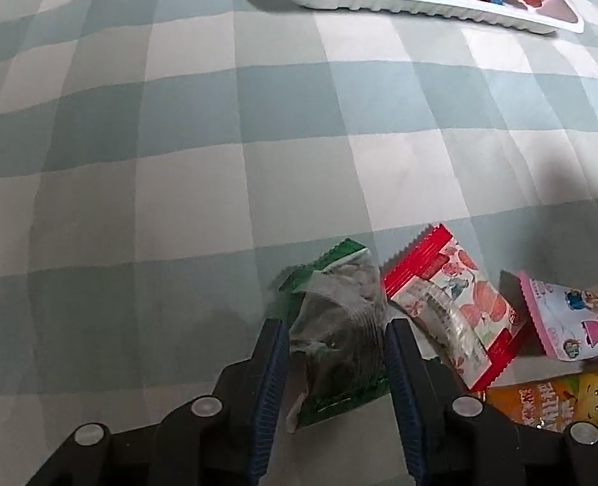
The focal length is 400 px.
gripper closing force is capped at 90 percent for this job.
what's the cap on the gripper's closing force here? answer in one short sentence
the closing force is capped at 90 percent.
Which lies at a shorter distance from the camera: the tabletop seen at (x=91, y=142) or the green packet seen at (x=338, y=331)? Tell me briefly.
It looks like the green packet is nearer.
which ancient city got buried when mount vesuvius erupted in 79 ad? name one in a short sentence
pompeii was buried by the eruption of mount vesuvius.
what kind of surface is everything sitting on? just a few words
a checked tablecloth
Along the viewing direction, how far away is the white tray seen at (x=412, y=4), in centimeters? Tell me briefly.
Its depth is about 22.6 centimetres.
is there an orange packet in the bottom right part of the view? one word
yes
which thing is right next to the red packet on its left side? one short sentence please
the clear and green packet is just left of the red one.
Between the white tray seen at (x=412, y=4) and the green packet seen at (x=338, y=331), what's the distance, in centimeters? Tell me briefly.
They're about 22.2 centimetres apart.
